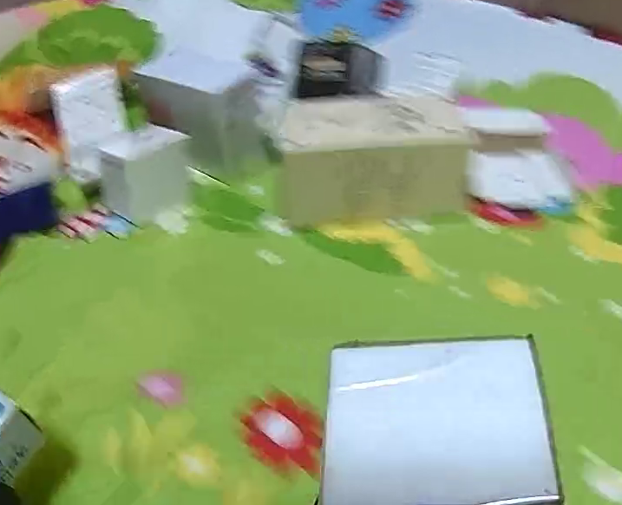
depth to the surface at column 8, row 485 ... 0.15 m.
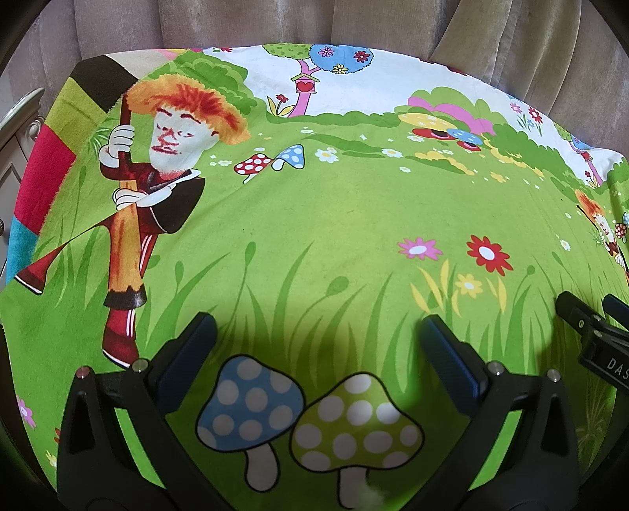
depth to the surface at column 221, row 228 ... 0.15 m.
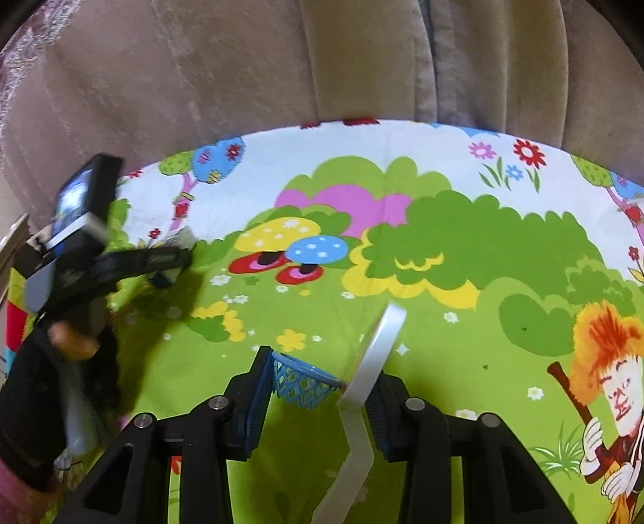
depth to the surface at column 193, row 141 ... 0.37 m.
